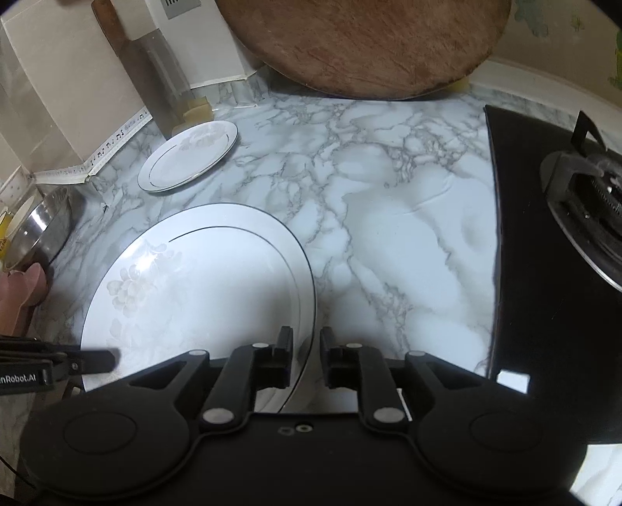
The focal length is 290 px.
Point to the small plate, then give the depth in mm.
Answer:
(188, 155), 378 mm

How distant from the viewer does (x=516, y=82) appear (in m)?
0.314

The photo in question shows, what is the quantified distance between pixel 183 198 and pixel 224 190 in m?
0.056

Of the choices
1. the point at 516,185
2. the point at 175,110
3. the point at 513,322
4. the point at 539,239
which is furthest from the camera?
the point at 175,110

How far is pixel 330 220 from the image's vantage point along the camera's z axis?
9.83 inches

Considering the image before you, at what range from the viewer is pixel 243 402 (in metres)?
0.062

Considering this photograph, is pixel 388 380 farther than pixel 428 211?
No

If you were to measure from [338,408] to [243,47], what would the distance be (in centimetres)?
48.6

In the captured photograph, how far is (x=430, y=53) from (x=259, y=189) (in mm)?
279

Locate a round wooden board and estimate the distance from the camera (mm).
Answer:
(361, 42), 288 mm

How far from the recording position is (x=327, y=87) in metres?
0.368

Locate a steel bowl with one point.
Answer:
(46, 225)

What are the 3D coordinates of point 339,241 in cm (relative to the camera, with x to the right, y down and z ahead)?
(2.8, -1.9, 23.5)

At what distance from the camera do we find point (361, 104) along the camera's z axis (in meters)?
0.363

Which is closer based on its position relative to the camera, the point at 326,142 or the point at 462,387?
the point at 462,387

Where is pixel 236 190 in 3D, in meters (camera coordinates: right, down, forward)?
(-0.074, -0.080, 0.302)

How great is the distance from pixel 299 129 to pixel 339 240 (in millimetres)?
195

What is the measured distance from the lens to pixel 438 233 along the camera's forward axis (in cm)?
22.0

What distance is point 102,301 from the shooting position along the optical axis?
195mm

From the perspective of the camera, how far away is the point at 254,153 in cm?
33.8

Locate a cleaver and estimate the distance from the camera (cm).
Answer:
(155, 90), 36.7 cm
